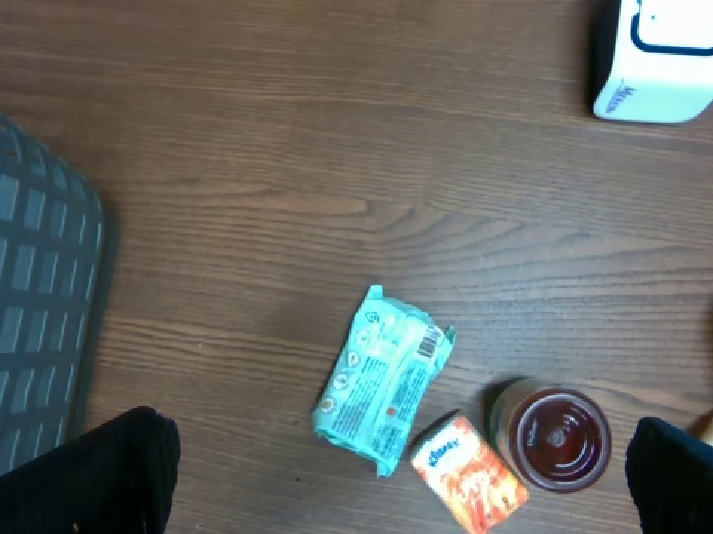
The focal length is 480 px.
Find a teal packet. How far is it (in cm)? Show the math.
Pixel: (398, 347)
Opposite edges: (348, 448), (415, 307)
Size in pixels = sqrt((415 - 348)^2 + (448 - 307)^2) = 156 px
Physical size: about 11.4 cm
Distance from the camera = focal length * physical size / size in pixels = 480 * 11.4 / 156 = 35.1 cm
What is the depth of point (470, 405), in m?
0.379
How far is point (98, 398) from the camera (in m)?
0.381
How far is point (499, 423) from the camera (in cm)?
33.0
